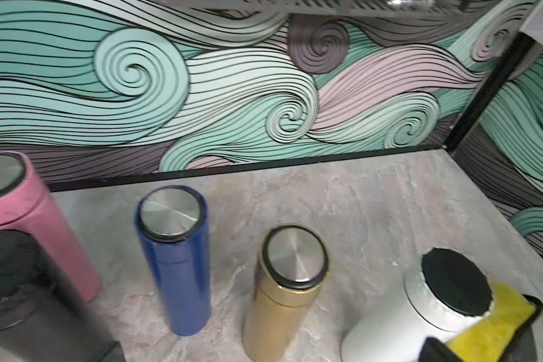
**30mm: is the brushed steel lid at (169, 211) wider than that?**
yes

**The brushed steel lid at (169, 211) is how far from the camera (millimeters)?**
about 259mm

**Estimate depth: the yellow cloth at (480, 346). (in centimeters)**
about 40.5cm

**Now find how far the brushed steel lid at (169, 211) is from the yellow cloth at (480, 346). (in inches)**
about 17.8in

